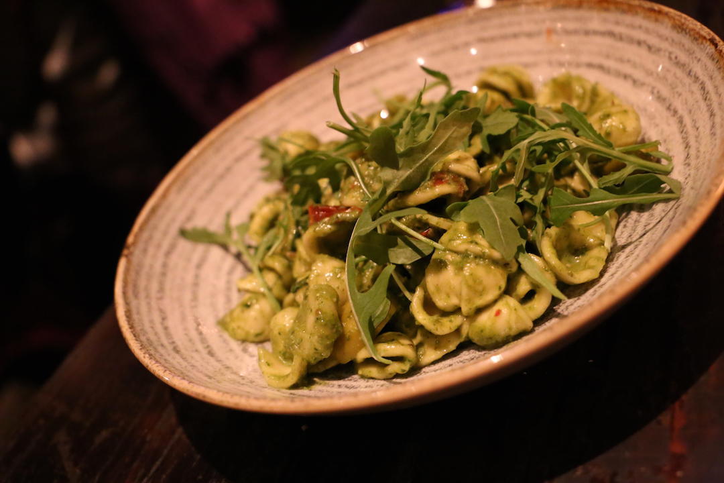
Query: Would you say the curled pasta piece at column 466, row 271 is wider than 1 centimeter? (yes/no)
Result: yes
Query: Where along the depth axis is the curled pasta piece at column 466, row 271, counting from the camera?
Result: 26 centimeters
